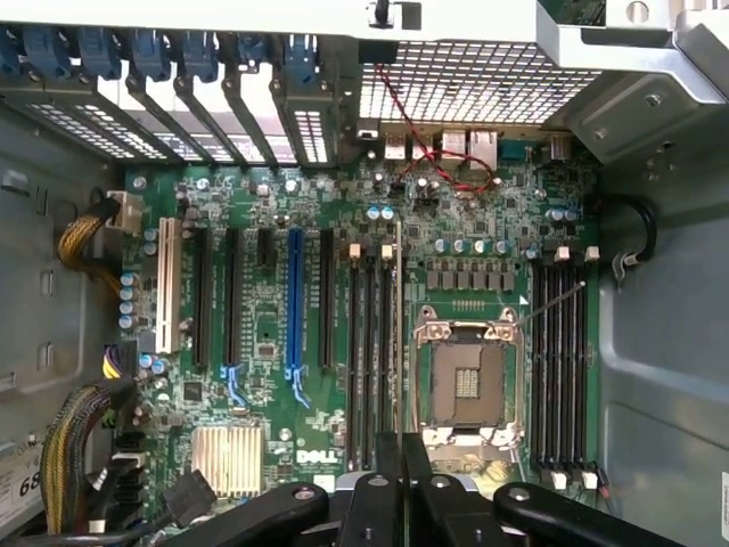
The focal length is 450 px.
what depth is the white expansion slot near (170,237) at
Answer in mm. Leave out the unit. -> 283
